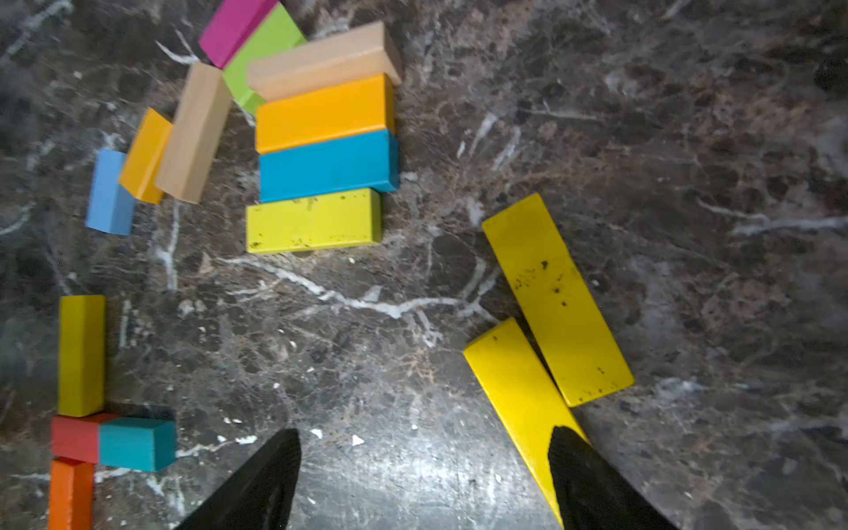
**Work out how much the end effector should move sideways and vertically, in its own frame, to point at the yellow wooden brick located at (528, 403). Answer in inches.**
2.0 inches to the right, then 1.1 inches down.

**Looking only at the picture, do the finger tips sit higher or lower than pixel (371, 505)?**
Higher.

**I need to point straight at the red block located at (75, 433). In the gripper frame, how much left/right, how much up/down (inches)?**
10.9 inches to the left, then 4.9 inches down.

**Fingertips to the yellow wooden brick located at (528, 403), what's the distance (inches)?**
~2.7 inches.

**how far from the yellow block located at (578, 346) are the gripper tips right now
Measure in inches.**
~3.3 inches.

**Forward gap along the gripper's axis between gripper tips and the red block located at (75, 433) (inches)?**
~3.7 inches.

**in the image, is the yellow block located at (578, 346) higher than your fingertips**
Yes.

